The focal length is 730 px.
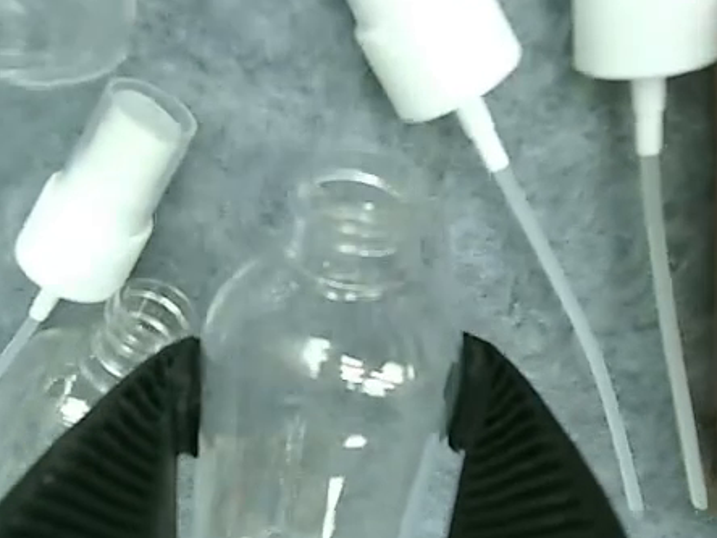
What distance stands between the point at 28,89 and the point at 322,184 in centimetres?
5.7

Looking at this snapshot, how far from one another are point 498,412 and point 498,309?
0.054 m

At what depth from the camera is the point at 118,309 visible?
0.164 m

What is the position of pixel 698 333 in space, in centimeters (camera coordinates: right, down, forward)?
(7.4, 1.4, 16.3)

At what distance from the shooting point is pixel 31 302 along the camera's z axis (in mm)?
162

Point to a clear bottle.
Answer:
(343, 277)

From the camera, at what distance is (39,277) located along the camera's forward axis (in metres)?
0.134

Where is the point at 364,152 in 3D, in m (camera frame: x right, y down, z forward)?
(0.001, -0.022, 0.138)

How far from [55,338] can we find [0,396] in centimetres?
2.7

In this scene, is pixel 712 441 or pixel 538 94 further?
pixel 712 441

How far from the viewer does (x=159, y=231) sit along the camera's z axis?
0.150m

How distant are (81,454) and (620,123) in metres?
0.105

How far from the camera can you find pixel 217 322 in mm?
157

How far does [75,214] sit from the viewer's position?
0.129 meters

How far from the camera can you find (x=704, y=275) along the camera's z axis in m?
0.153

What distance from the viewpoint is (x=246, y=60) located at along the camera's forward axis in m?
0.127

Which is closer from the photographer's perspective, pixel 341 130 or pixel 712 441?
pixel 341 130
